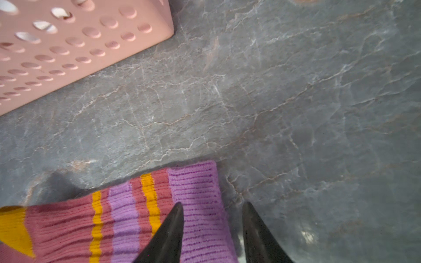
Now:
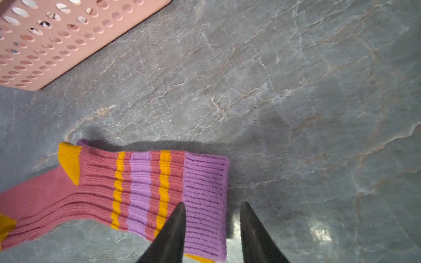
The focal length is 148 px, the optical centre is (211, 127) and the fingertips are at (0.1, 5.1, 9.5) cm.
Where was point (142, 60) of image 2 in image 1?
[132, 107]
